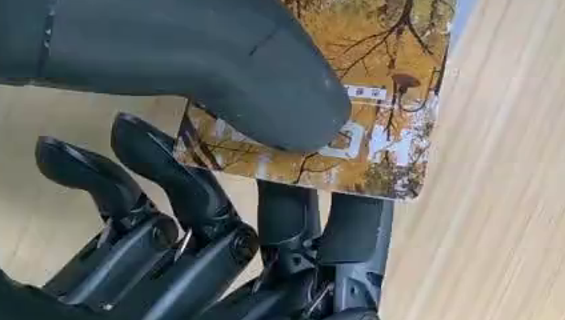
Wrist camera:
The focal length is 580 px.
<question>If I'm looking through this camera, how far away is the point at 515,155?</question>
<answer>It's roughly 227 millimetres from the lens.</answer>
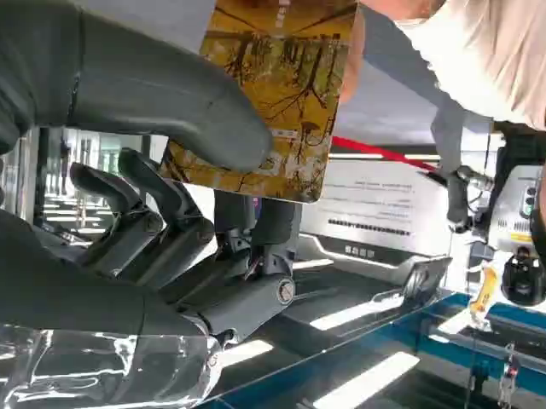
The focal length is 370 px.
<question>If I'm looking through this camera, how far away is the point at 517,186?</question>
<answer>It's roughly 1633 millimetres from the lens.</answer>
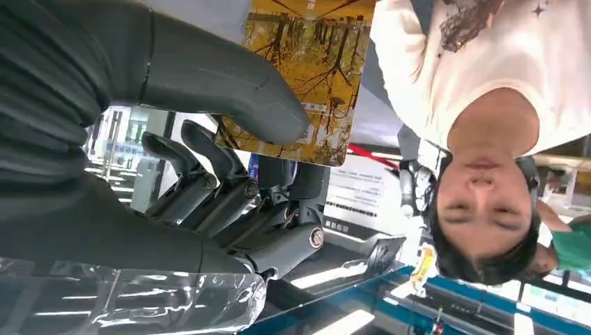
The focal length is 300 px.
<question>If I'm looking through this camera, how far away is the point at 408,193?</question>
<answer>It's roughly 1904 millimetres from the lens.</answer>
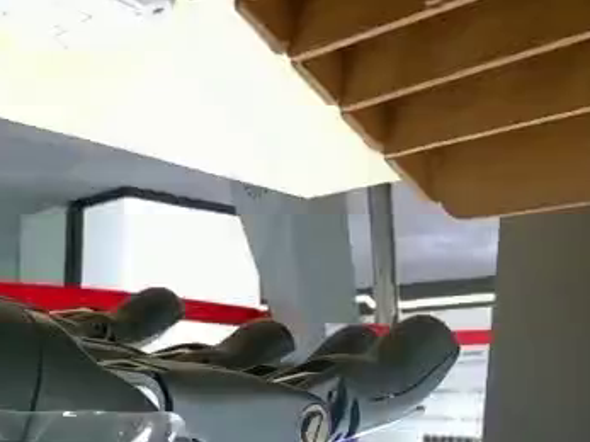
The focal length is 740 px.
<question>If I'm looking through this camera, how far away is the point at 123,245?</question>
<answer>It's roughly 3865 millimetres from the lens.</answer>
